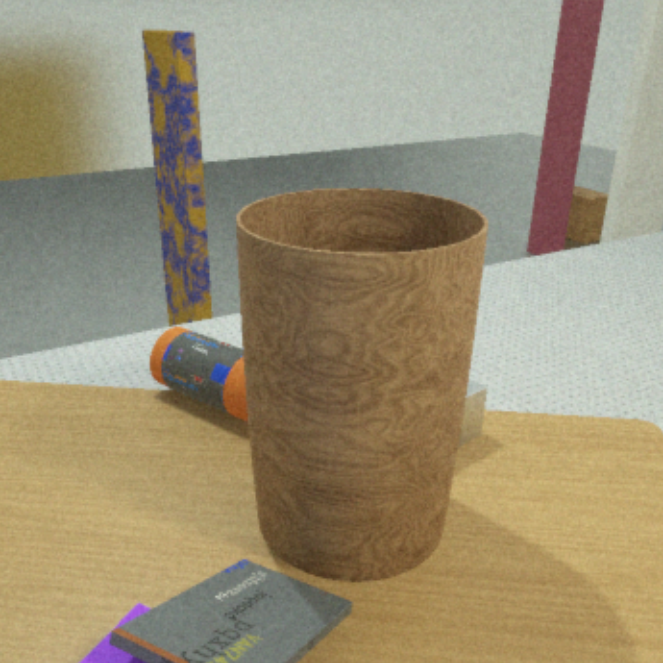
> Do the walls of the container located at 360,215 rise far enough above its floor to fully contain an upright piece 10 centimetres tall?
yes
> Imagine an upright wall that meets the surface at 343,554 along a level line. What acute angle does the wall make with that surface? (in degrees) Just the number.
4
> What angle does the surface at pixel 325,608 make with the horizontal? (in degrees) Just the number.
22
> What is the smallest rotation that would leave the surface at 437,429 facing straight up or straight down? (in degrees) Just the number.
88
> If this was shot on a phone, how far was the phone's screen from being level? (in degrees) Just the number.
66
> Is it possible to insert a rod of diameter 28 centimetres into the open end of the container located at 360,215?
no
